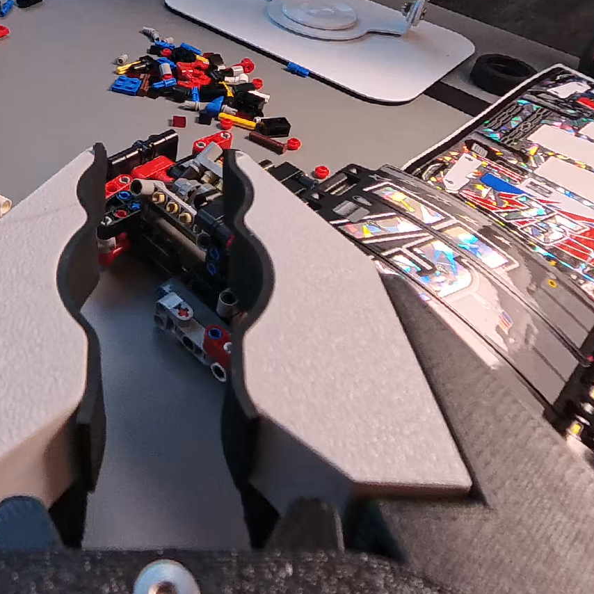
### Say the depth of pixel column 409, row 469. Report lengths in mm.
It's about 73 mm away.

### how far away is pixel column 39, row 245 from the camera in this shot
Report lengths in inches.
Somewhere near 3.6 in.

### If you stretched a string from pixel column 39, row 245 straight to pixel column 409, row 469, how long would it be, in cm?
6.5 cm or so.

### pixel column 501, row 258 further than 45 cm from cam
no

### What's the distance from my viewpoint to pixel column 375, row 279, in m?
Roughly 0.098 m.

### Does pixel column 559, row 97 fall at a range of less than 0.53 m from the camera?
yes

